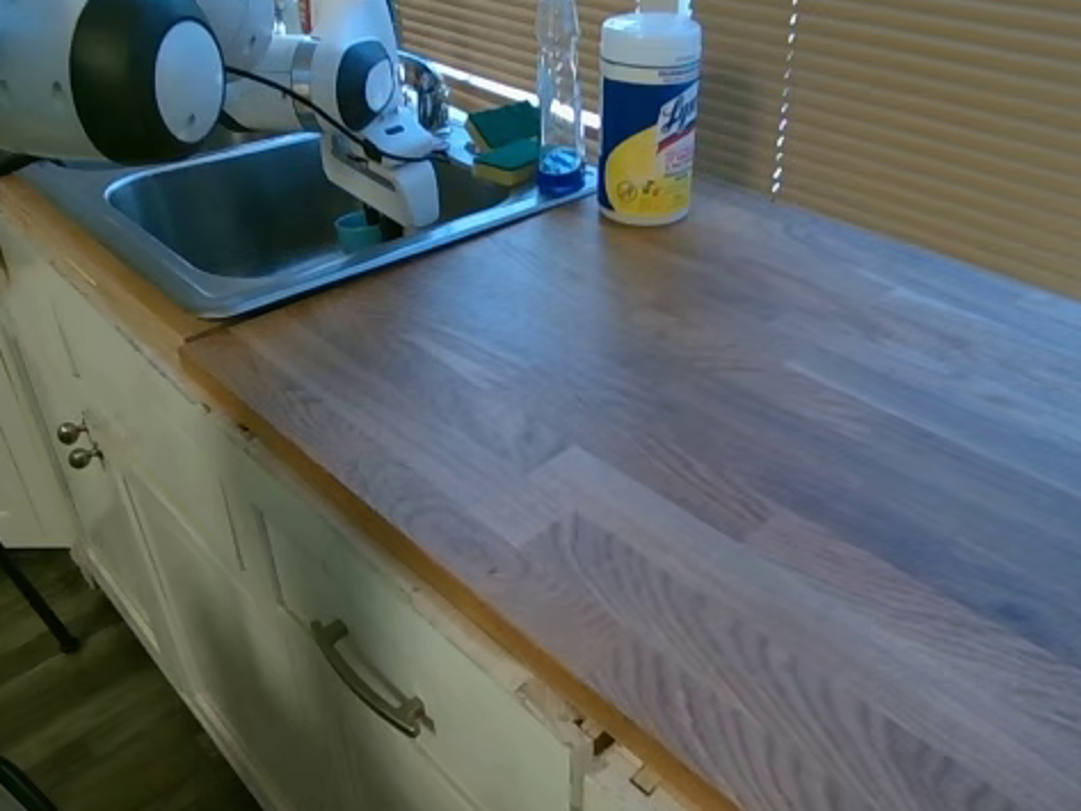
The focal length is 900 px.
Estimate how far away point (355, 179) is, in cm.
106.7
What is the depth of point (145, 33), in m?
0.48
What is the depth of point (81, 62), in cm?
47.2
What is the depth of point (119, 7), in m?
0.48
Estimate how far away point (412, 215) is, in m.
1.00
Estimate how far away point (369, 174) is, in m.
1.04
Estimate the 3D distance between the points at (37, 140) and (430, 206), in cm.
51.8
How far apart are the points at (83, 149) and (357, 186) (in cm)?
56.1
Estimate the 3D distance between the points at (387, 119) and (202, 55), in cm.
47.8
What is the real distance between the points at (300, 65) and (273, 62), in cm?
2.8
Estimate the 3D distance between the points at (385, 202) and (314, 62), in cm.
20.7
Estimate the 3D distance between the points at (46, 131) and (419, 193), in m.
0.51
